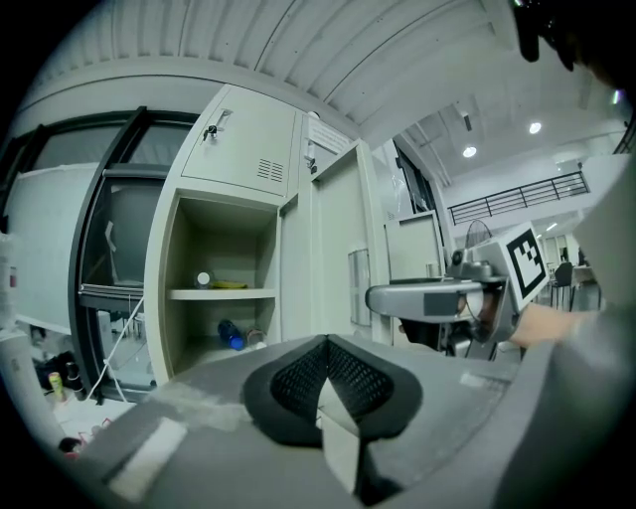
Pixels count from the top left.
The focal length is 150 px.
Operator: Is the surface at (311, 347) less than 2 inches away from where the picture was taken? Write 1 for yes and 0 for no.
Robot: 0
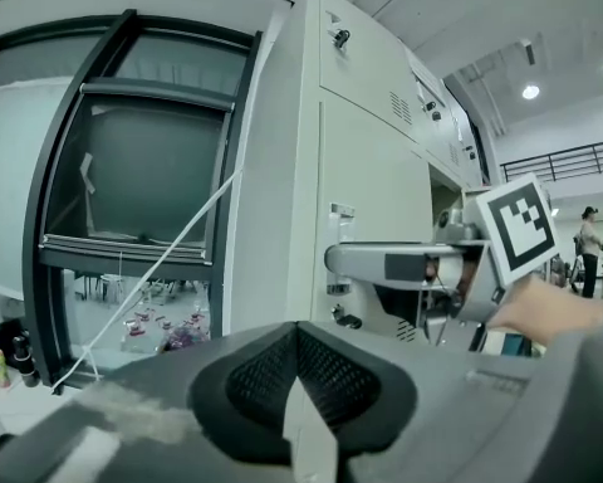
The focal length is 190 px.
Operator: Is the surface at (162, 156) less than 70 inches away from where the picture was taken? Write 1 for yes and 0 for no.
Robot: 1
